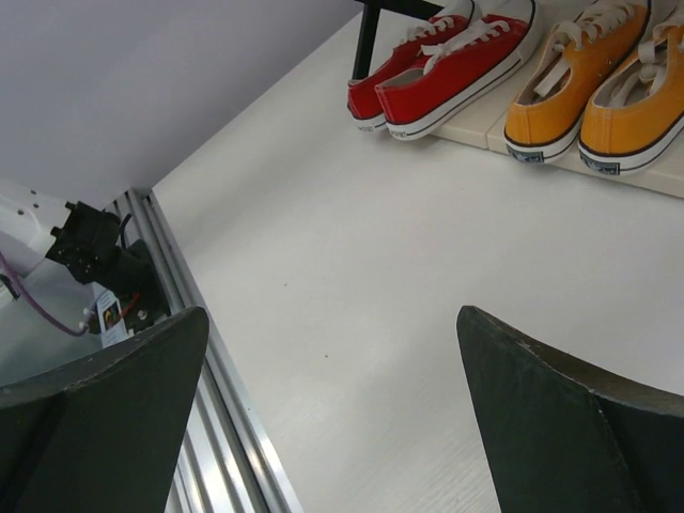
Range to the surface at (457,267), in centimetres? 43.2 cm.
Range to the surface at (70,437), in centimetres? 7.3 cm.
Range to the surface at (133,249), in centimetres? 72.0 cm.
Range to the surface at (181,316), in centimetres? 12.7 cm.
Range to the surface at (517,153), in centimetres? 42.0 cm.
Range to the surface at (152,77), in centimetres? 78.2 cm.
